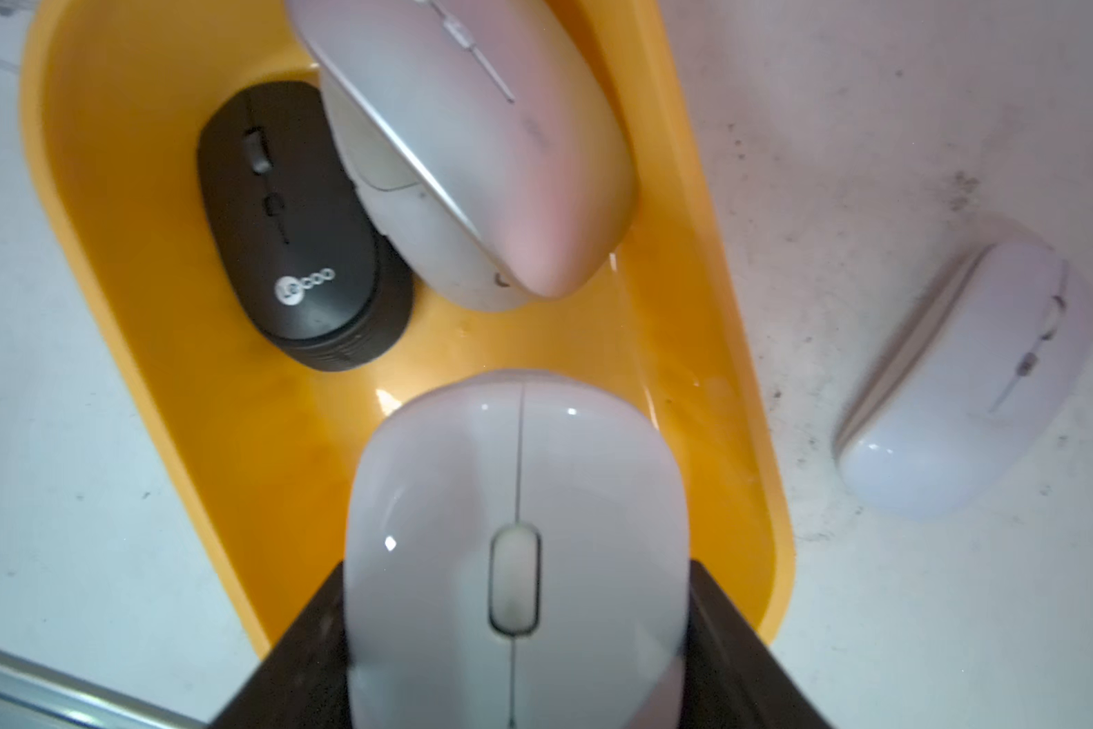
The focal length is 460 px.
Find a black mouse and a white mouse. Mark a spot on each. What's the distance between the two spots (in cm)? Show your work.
Black mouse: at (321, 277), depth: about 16.1 cm
White mouse: at (514, 573), depth: about 6.7 cm
Gap across the image: about 8.5 cm
Depth gap = 16.1 - 6.7 = 9.4 cm
Distance = sqrt(gap across the image^2 + depth gap^2) = sqrt(8.5^2 + 9.4^2) = 12.7 cm
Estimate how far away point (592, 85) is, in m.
0.13
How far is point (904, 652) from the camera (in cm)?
22.4
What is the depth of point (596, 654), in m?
0.07
